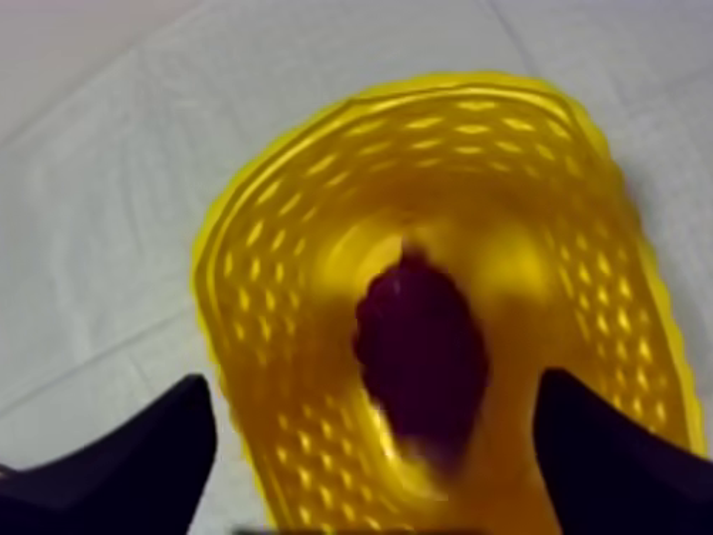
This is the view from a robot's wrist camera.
[request] Estimate depth: the yellow basket at pixel (259, 242).
[reply] 250 mm
[request] Give the depth of the spot at pixel (225, 431) relative to the camera.
[reply] 318 mm
[request] How much distance separates the camera from the spot at pixel (282, 470)?
[reply] 221 mm
[request] how far between the spot at pixel (282, 470) and the yellow basket at pixel (259, 242)
[reply] 102 mm
